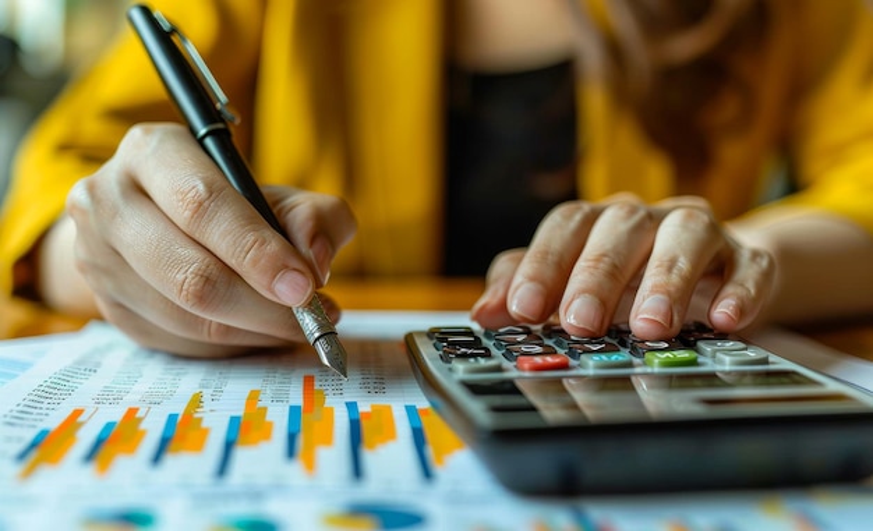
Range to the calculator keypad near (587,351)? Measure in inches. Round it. 12 inches or so.
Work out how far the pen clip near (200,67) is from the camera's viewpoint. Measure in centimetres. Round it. It's roughly 37 centimetres from the lens.
